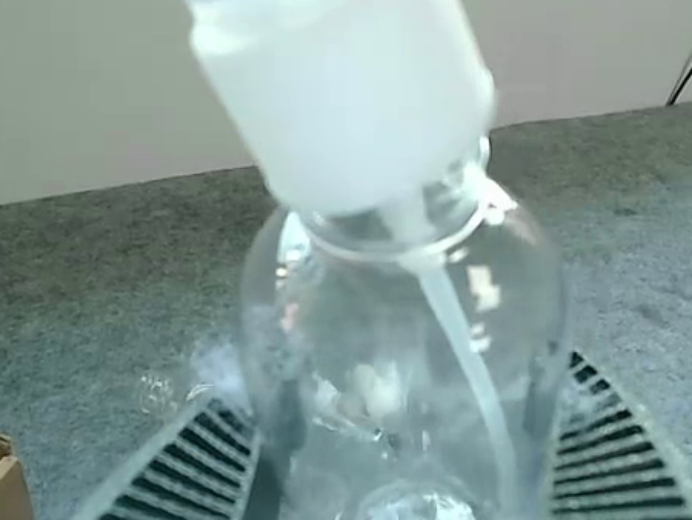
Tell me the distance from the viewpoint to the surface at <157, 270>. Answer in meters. 0.392 m
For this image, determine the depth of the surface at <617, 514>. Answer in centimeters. 8.5 cm
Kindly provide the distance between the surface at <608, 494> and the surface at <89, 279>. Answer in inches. 13.4 in
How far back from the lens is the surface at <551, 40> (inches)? 21.1 in
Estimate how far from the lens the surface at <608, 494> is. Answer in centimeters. 8.8 cm
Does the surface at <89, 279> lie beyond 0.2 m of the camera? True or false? true
